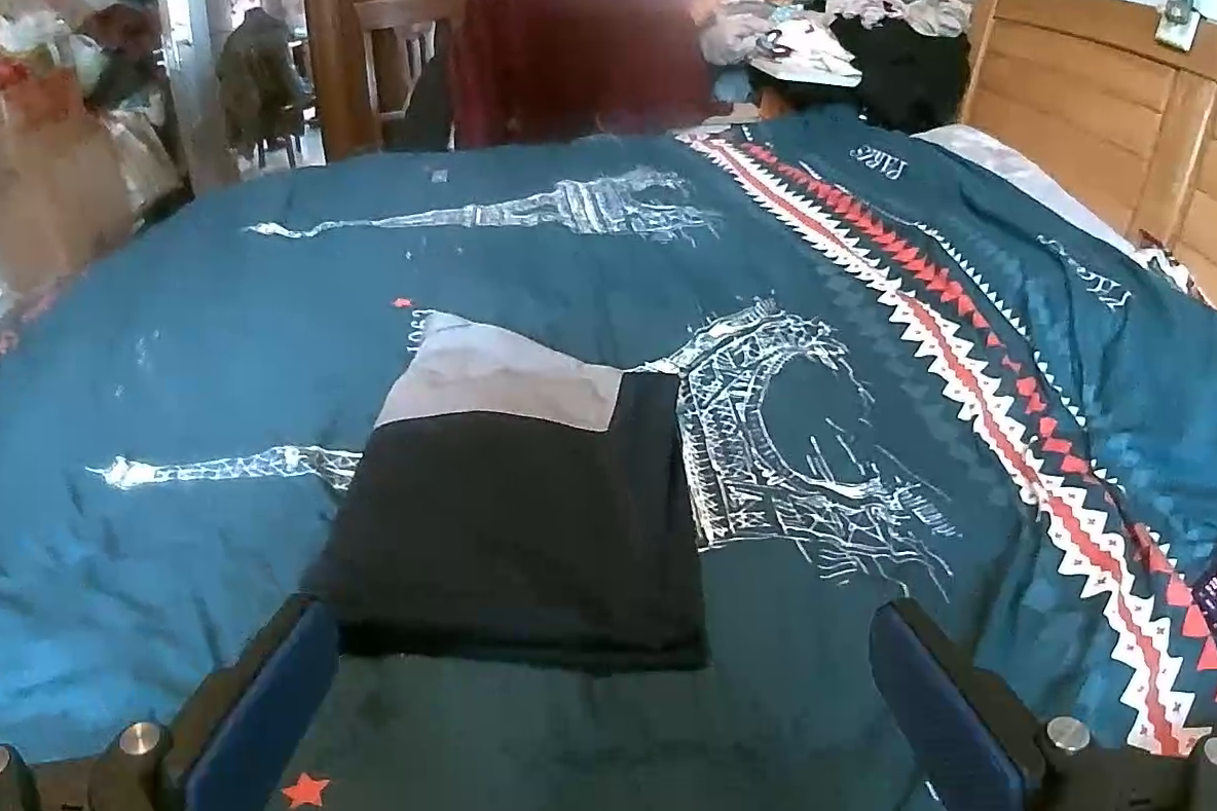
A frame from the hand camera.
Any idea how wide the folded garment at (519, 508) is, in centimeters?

25.9 centimeters

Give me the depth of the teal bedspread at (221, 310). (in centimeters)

70.1 centimeters

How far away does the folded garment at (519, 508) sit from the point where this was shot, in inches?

17.1 inches

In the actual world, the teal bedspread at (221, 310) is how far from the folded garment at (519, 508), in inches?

21.8 inches

